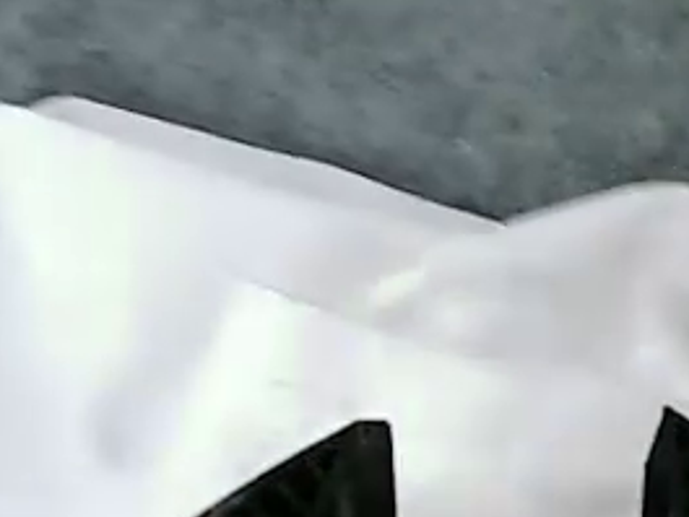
The point at x=328, y=326 lies at roughly 0.200 meters from the camera.
The point at x=497, y=276 has a depth from the camera of 0.204 meters.
In the real scene, the point at x=250, y=107 and the point at x=497, y=276 are separated by 0.052 meters, point to point.
